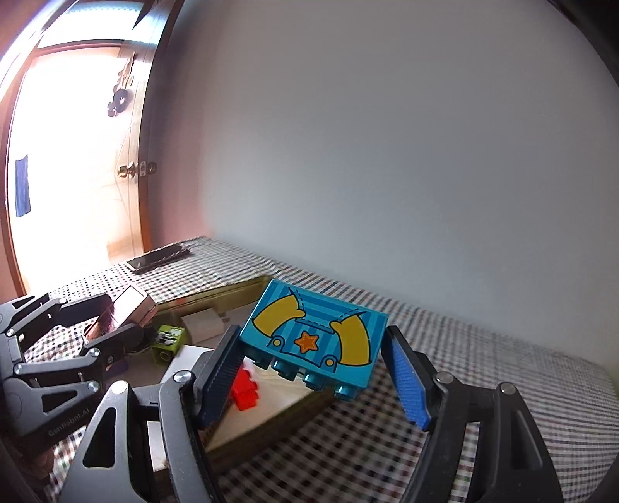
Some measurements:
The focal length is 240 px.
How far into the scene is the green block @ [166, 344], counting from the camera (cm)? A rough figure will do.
19

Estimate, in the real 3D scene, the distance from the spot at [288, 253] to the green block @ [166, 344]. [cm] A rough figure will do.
33

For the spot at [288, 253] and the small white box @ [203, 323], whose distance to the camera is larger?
spot at [288, 253]

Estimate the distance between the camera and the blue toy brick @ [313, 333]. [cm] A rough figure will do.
10

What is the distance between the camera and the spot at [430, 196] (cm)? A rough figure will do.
36

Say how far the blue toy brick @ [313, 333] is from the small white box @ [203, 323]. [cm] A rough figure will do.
20

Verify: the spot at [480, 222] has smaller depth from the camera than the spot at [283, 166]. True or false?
True

